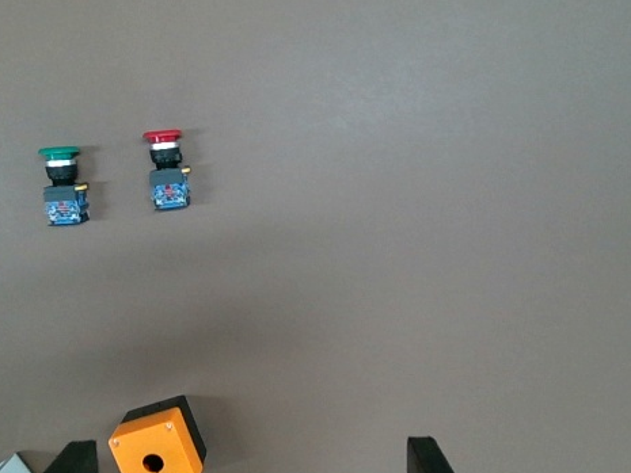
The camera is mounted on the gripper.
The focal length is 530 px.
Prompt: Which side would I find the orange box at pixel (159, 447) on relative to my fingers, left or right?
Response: Left

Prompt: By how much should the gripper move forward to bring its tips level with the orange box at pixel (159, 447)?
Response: 13.9 inches

